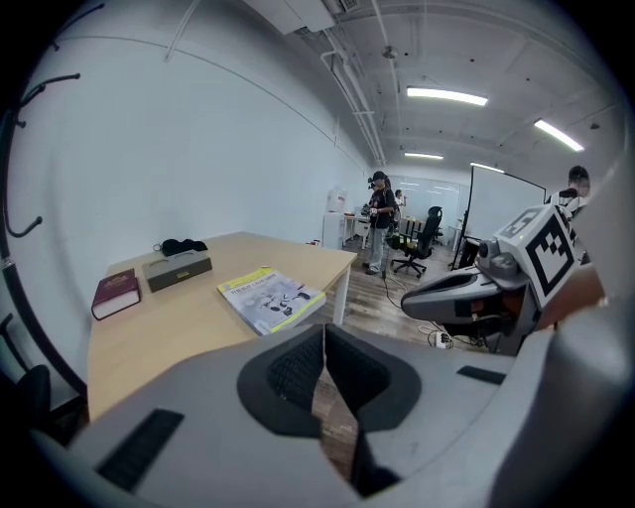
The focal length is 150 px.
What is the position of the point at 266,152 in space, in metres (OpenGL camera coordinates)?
(-0.525, 0.973, -1.244)

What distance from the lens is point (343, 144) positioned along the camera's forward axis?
2.716 metres

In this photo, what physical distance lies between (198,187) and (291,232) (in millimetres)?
1157

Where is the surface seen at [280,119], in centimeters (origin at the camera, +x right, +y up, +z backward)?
(-43.1, 142.4, -125.8)

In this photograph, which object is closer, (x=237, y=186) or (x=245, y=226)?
(x=237, y=186)

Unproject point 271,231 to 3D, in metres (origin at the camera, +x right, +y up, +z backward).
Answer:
(-0.528, 0.228, -1.549)

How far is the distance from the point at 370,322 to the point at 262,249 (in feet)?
3.819

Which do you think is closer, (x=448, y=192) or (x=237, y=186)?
(x=237, y=186)

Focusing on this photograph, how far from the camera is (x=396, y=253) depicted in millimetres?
3272

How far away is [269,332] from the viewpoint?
0.253 meters

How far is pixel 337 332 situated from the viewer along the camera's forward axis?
93 mm

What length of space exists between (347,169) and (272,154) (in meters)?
2.290

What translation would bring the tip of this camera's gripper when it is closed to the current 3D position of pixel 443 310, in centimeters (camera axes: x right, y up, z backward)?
(11.1, -0.3, -0.8)

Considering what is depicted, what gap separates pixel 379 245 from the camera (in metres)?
2.296

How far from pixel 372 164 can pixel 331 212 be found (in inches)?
150.04

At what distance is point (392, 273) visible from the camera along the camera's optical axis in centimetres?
235.7

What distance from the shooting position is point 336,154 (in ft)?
8.355

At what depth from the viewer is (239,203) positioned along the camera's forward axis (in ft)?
3.762

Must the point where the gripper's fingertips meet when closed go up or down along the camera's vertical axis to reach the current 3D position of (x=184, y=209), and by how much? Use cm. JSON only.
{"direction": "up", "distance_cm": 33.8}

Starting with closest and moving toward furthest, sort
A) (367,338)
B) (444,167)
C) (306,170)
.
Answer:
(367,338) → (306,170) → (444,167)

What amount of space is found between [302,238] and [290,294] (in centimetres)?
176.2

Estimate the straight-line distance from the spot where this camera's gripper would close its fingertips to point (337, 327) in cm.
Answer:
1.2

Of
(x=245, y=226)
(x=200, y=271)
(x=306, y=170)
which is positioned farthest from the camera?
(x=306, y=170)

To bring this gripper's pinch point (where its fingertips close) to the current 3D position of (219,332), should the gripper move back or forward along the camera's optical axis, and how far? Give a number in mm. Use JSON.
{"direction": "forward", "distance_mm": 140}

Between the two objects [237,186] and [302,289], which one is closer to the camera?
[302,289]

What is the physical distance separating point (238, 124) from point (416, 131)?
4927 mm

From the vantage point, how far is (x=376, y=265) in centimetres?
238.4
